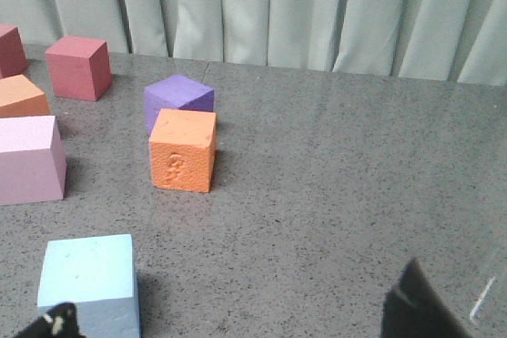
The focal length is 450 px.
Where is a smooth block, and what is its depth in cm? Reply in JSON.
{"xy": [89, 272], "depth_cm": 30.8}
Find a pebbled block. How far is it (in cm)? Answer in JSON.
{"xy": [182, 140], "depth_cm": 43.1}
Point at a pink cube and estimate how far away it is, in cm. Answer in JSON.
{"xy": [78, 66], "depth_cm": 56.8}
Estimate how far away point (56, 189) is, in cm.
43.9
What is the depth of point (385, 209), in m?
0.46
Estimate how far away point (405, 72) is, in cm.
68.7
